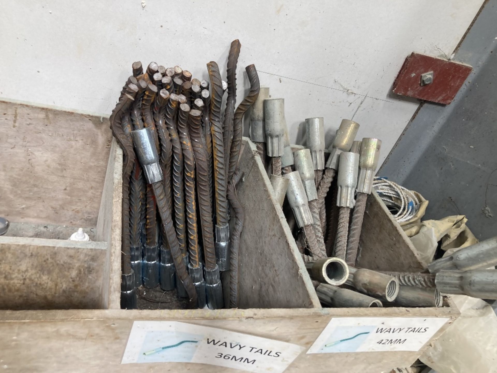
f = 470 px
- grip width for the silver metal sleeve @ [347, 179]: 51 mm
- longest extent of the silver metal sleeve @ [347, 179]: 141 mm
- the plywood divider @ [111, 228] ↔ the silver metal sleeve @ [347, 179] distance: 599 mm
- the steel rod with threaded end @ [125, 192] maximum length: 485 mm
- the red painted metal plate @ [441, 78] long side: 201 mm
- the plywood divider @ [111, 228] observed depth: 878 mm
